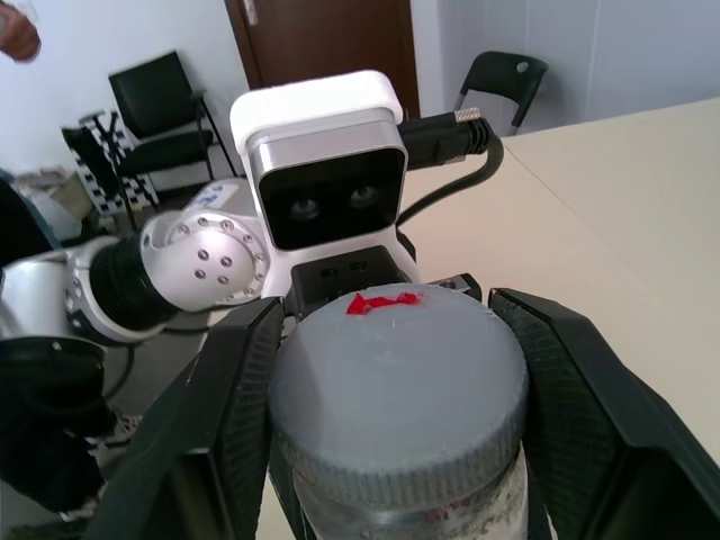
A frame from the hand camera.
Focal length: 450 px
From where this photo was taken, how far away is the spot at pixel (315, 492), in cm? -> It's roughly 7.3 centimetres from the lens.
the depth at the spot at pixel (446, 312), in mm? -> Its depth is about 88 millimetres.
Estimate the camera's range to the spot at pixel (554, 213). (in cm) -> Its depth is about 49.1 centimetres.
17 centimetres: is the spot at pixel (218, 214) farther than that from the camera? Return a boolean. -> True
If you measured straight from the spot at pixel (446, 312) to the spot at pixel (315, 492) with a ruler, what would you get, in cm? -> Close to 4.0 centimetres.
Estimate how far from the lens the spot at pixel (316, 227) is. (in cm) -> About 14.1 centimetres.
